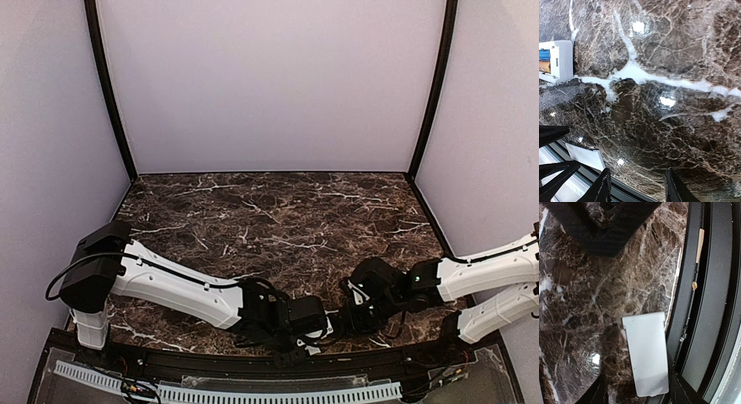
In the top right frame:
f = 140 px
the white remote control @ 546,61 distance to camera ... 4.3 inches.
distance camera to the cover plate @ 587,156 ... 5.6 inches.
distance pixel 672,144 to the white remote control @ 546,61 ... 4.9 inches.
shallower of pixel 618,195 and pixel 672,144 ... Pixel 672,144.
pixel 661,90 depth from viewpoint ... 3.3 inches.
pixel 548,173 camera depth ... 5.8 inches.
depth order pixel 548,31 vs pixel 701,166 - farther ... Pixel 548,31.
